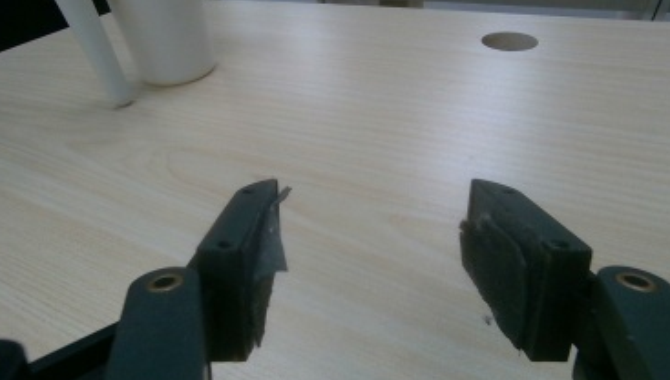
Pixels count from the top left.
Q: how far is the cup at column 161, row 19 from the surface at column 245, row 31 in real life
Answer in inches. Use a full sentence.
A: The vector from the surface at column 245, row 31 to the cup at column 161, row 19 has a length of 6.1 inches.
Q: I need to know: is the cup at column 161, row 19 over 20 inches from the camera? Answer yes or no.
A: No
Q: Is the distance from the camera to the surface at column 433, row 306 smaller than the distance from the camera to the surface at column 501, row 170? Answer yes or no.
A: Yes
